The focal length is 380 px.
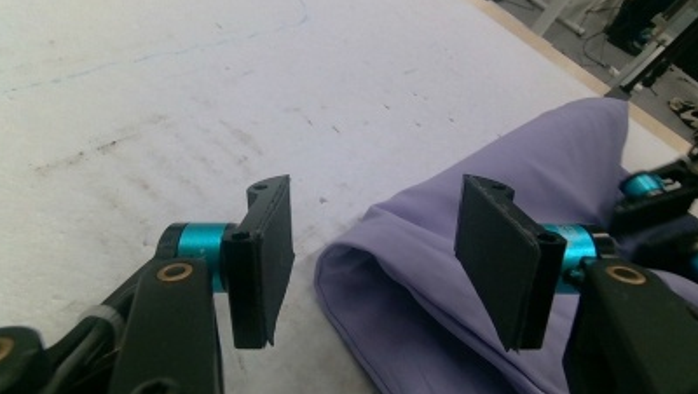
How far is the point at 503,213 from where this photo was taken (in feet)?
0.272

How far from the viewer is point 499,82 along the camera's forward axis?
0.924 ft

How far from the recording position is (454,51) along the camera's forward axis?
0.945ft

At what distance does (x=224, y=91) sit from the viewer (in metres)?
0.172

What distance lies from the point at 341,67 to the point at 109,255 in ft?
0.514

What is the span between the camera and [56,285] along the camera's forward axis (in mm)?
101

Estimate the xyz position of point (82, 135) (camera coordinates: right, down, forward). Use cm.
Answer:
(-9.5, -2.2, 13.2)

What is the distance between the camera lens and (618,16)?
104.00 inches

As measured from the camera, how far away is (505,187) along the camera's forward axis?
0.096 meters

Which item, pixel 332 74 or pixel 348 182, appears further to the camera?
pixel 332 74

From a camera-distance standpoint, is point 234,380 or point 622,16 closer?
point 234,380

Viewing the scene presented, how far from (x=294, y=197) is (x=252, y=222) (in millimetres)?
73

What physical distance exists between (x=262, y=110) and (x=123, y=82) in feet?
0.188

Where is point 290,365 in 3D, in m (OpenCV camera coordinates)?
(-0.017, 0.049, 0.110)

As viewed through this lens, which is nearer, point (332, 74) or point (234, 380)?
point (234, 380)

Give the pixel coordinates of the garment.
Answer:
[459, 281]

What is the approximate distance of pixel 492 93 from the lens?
0.874 feet

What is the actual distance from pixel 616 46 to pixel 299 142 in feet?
10.917
